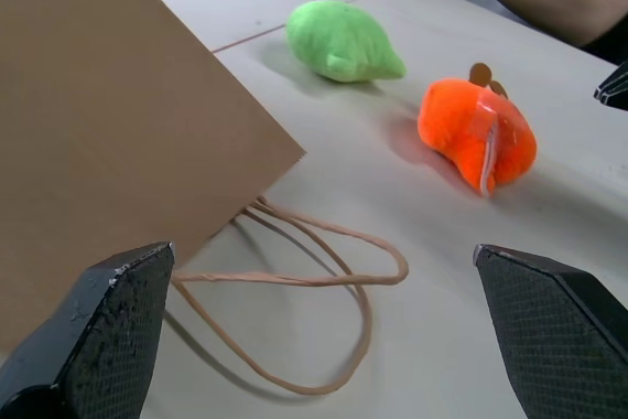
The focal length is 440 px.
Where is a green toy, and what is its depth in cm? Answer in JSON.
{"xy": [336, 38], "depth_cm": 34.0}
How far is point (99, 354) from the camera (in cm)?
6.4
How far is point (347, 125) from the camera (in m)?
0.336
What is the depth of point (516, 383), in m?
0.084
